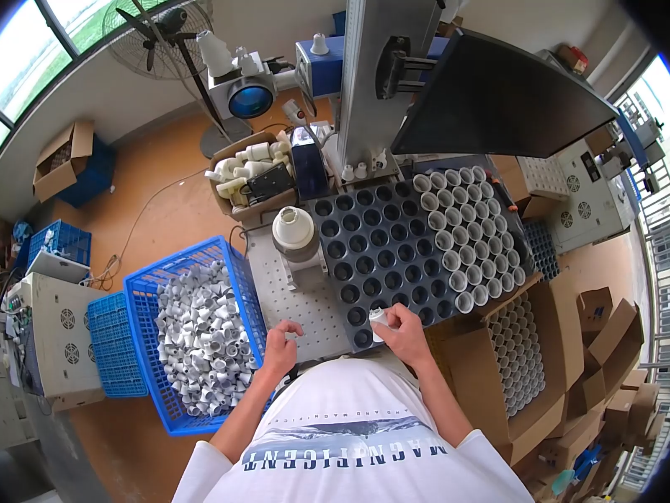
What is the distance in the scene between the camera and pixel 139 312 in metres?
1.068

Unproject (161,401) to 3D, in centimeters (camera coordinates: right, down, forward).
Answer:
(-83.6, 71.8, 87.3)

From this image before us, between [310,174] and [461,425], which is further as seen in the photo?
[310,174]

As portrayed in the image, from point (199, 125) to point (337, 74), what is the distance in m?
1.675

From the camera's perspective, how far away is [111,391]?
888 millimetres

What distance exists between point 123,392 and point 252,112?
5.069 ft

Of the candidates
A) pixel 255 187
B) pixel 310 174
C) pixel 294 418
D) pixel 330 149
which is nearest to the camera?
pixel 294 418

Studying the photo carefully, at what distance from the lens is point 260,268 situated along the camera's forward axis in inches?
25.18

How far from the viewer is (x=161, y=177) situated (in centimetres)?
154.8

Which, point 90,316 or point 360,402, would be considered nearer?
point 360,402

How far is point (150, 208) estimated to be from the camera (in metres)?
1.531

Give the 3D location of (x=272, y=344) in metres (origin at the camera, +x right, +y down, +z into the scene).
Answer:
(-0.110, 0.165, 0.428)

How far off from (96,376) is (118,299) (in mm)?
548

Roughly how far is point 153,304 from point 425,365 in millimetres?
1488

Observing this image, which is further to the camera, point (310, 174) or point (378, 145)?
point (310, 174)

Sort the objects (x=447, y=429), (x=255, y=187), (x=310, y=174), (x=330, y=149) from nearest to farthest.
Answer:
(x=447, y=429)
(x=255, y=187)
(x=330, y=149)
(x=310, y=174)

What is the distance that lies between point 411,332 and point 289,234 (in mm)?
261

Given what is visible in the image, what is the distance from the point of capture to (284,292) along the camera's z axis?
0.627 meters

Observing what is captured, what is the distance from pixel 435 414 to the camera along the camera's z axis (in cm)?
35.6

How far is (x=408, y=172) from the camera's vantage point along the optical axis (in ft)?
2.323

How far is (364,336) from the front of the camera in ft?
1.843

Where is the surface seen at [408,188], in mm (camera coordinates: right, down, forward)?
(195, -168, 654)

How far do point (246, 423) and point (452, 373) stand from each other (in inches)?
28.50
